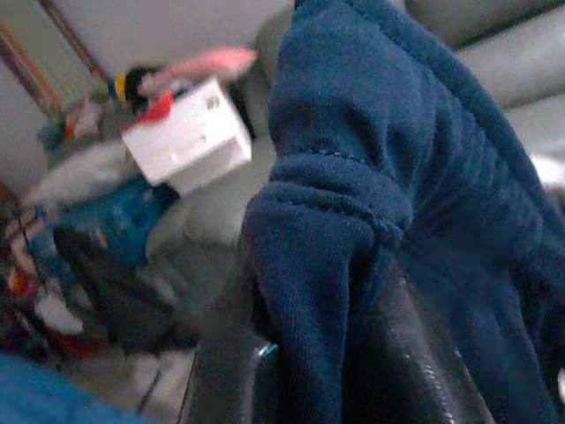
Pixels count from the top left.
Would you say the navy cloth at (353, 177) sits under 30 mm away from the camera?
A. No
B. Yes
A
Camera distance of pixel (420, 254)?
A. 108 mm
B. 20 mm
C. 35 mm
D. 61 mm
A
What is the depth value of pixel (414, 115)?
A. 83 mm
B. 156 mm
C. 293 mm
A
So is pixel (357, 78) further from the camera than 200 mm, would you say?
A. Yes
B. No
B
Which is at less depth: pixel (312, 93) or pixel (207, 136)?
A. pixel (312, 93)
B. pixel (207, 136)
A
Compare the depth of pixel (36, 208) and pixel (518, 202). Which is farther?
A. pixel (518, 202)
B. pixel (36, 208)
B
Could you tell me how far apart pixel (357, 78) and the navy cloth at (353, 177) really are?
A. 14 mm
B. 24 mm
B
